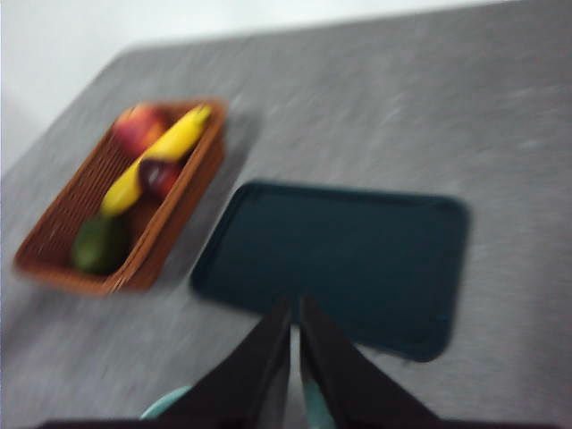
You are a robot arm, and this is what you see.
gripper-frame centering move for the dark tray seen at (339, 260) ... right: 45 mm, then down: 115 mm
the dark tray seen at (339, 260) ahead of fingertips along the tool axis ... 249 mm
